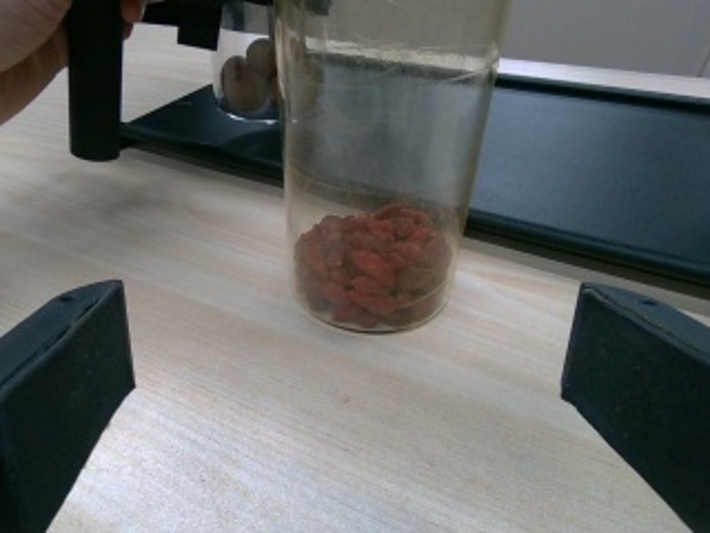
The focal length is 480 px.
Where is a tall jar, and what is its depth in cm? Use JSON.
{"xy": [389, 63], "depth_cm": 12.3}
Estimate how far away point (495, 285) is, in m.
0.195
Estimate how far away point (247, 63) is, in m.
0.269
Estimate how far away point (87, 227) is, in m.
0.238
